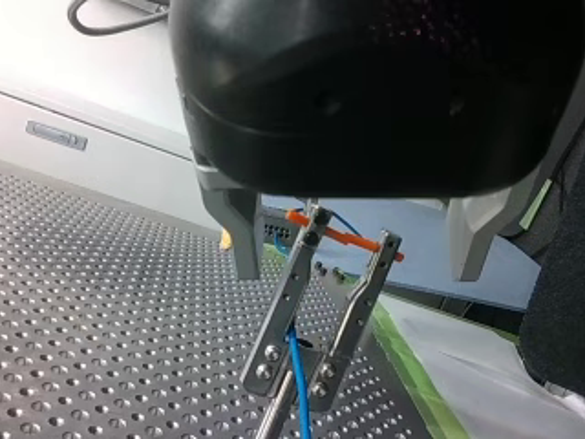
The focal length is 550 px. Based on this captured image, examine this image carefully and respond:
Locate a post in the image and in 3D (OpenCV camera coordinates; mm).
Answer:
(276, 416), at (-5, 64, 180)

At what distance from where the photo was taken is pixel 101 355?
1.205 ft

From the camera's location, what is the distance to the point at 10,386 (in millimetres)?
303

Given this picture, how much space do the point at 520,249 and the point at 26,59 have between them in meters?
1.171

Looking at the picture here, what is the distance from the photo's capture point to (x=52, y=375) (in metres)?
0.327

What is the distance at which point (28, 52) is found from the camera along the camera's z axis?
3.989 ft

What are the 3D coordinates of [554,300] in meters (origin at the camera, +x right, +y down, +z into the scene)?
(0.379, 0.118, 0.787)

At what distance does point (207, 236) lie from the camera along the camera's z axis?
2.494 feet

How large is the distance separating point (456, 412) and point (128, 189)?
93.2 cm

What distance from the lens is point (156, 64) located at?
1.274 meters

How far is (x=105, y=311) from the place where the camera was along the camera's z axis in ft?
1.416

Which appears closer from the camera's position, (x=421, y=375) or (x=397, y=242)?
(x=397, y=242)

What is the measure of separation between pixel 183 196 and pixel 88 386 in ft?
3.100

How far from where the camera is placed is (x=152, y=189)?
4.084 feet

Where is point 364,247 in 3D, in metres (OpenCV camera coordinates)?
(0.023, 0.009, 0.175)

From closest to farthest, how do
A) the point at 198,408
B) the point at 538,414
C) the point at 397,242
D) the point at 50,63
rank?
the point at 397,242 → the point at 198,408 → the point at 538,414 → the point at 50,63

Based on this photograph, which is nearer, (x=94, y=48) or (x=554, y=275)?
(x=554, y=275)

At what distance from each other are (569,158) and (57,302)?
1.208 meters
